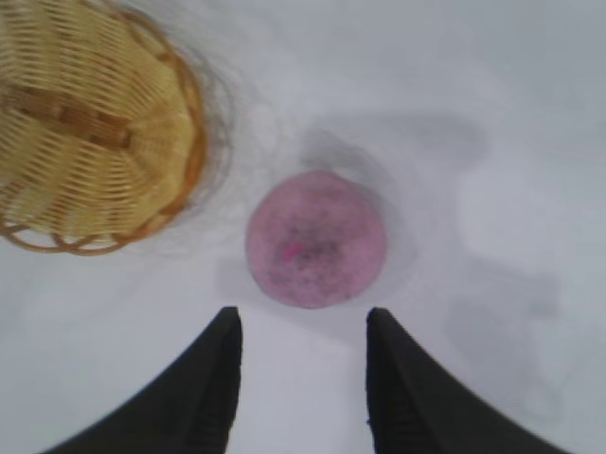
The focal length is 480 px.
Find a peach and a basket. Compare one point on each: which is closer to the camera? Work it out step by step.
Peach: at (316, 239), depth: about 19.0 cm
Basket: at (91, 131), depth: about 24.3 cm
Depths: 19.0 < 24.3
Closer to the camera: peach
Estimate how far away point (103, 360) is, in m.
0.260
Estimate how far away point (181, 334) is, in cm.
25.2
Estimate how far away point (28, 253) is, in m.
0.263
